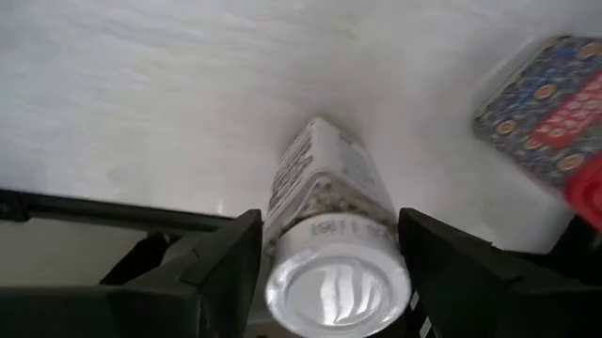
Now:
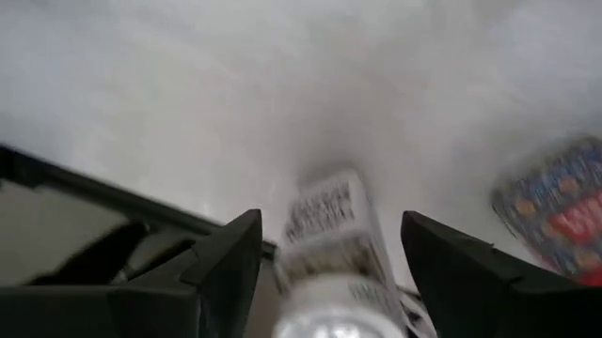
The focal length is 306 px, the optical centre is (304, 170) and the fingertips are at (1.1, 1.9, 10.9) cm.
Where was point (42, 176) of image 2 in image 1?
[28, 210]
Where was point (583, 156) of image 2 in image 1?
[556, 58]
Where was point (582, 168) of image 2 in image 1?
[556, 71]
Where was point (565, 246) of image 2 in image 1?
[548, 155]
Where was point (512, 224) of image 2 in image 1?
[495, 148]
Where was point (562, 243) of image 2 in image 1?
[545, 153]
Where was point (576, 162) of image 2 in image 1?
[548, 67]
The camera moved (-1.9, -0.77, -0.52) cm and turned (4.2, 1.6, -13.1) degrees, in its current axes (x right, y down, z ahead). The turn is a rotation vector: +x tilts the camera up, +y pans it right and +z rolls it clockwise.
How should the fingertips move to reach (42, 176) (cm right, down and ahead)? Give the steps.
In image 1: (28, 210)
Lens distortion: small
Corrected for the turn = (28, 210) rotated by (-4.2, -1.6, 13.1) degrees = (6, 167)
Parallax in x = 6 − 42 = -36 px
Pixels from centre = 6 − 304 = -298 px
Depth = (focal length × move right − pixels from centre × move ahead) ÷ parallax = (306 × (-1.9) − (-298) × (-0.52)) ÷ (-36) = (-581.4 − 154.96) ÷ (-36) = -736.36 ÷ (-36) = 20.5 cm
Right of the camera ≈ -17.9 cm
Down from the camera ≈ 0.4 cm
From the fingertips = (right, down, depth) − fingertips = (-17.9, 0.4, 20.5) − (1.1, 1.9, 10.9) = (-19.0, -1.5, 9.6) cm
Would closing now pinch that exact spot? no
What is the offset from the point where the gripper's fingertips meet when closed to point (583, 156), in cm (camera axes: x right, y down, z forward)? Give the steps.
In image 1: (556, 58)
Lens distortion: small
Corrected for the turn = (556, 58) rotated by (-4.2, -1.6, 13.1) degrees = (553, 141)
Parallax in x = 553 − 583 = -30 px
Pixels from centre = 553 − 304 = 249 px
Depth = (focal length × move right − pixels from centre × move ahead) ÷ parallax = (306 × (-1.9) − 249 × (-0.52)) ÷ (-30) = (-581.4 − (-129.48)) ÷ (-30) = -451.92 ÷ (-30) = 15.1 cm
Right of the camera ≈ 14.0 cm
Down from the camera ≈ -0.7 cm
From the fingertips = (right, down, depth) − fingertips = (14.0, -0.7, 15.1) − (1.1, 1.9, 10.9) = (12.9, -2.6, 4.2) cm
Would closing now pinch that exact spot? no
